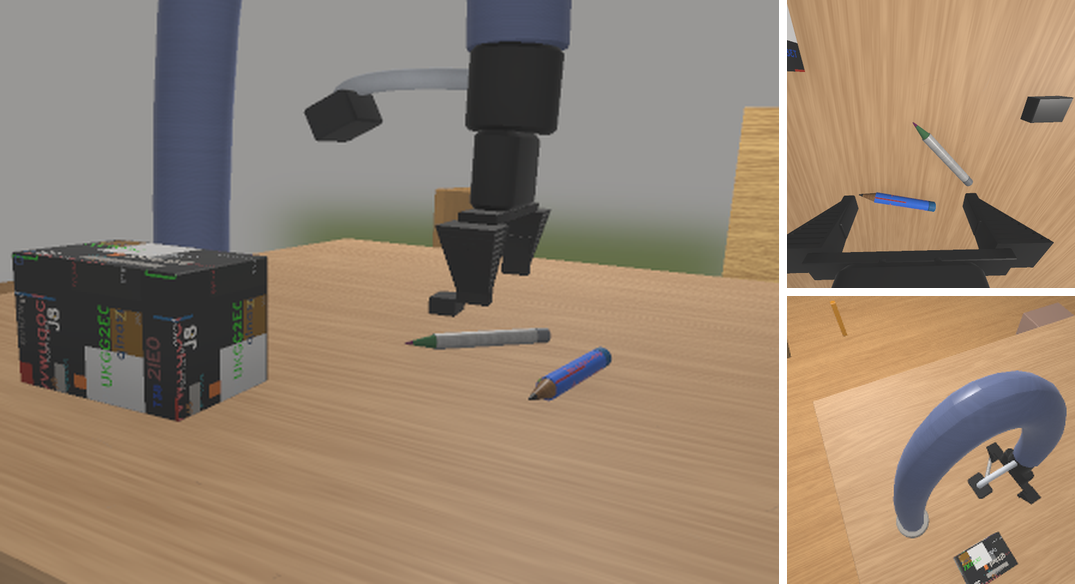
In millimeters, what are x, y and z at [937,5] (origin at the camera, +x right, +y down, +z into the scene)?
(3, -115, 115)

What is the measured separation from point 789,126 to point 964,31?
207 mm

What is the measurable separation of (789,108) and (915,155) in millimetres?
150

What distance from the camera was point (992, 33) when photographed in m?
0.131

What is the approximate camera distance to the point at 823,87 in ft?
0.406

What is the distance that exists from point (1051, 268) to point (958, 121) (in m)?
0.452

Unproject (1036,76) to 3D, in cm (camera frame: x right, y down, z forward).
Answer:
(10.4, -6.9, 15.6)

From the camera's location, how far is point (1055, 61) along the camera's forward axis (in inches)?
5.98

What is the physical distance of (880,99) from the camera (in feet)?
0.455

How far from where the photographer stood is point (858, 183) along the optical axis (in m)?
0.181

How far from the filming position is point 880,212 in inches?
8.36

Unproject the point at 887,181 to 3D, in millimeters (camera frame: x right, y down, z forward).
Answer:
(-65, 55, 188)

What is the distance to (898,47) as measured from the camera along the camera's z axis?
122mm

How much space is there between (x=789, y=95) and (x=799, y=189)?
0.443 feet

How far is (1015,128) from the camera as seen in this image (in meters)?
0.179

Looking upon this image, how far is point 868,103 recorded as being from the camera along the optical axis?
138 mm
